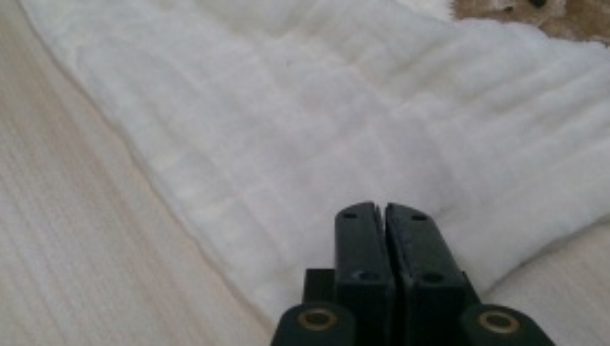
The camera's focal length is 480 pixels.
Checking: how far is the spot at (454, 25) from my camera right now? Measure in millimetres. 145 mm.
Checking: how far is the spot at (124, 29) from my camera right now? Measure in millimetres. 152 mm.
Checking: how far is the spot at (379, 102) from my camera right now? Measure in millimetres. 134 mm.
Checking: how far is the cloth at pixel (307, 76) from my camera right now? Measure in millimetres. 140 mm.
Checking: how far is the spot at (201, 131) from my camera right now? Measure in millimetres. 133 mm.
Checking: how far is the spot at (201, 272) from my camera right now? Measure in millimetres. 114 mm.
